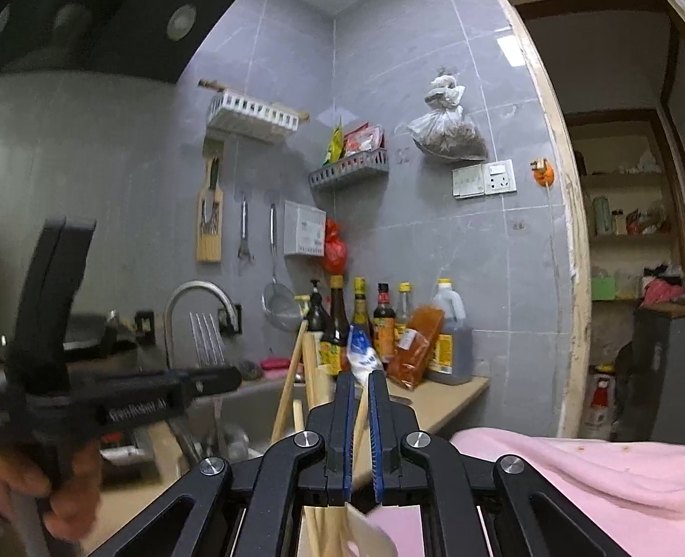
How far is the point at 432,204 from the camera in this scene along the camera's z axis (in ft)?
2.640

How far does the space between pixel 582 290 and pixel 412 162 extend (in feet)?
1.924

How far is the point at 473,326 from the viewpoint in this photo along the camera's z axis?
715 millimetres

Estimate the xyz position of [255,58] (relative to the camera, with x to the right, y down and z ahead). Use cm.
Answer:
(-30.9, -77.4, 83.6)

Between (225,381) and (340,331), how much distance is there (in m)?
0.578

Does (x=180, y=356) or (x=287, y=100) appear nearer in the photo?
(x=180, y=356)

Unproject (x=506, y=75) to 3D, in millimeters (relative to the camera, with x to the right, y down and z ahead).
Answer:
(446, -582, 625)

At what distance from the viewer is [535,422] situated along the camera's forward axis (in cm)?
57.9

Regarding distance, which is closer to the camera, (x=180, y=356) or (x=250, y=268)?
(x=180, y=356)

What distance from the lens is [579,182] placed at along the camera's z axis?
21.85 inches

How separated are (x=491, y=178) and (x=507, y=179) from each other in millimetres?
42

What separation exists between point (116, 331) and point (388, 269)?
2.444 ft

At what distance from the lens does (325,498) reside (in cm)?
6.4

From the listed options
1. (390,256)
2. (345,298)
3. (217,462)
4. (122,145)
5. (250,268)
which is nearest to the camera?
(217,462)

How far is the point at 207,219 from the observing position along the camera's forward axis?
73.0 cm

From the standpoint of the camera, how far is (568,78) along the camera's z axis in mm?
1245

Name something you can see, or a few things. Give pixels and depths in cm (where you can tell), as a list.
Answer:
- pink cloth (607,480)
- fork (205,336)
- faucet (199,284): 53.4 cm

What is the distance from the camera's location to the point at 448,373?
0.655 m
